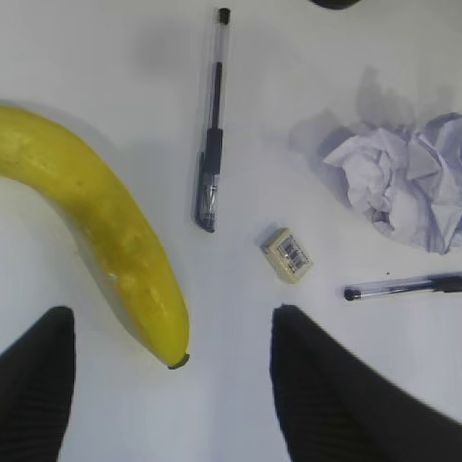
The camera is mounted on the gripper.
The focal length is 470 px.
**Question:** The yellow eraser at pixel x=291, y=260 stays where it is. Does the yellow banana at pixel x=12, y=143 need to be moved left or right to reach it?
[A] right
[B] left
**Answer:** A

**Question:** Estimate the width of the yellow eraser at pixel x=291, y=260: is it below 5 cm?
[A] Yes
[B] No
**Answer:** A

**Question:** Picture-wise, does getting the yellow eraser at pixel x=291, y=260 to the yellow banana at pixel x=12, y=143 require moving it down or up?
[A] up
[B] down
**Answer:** A

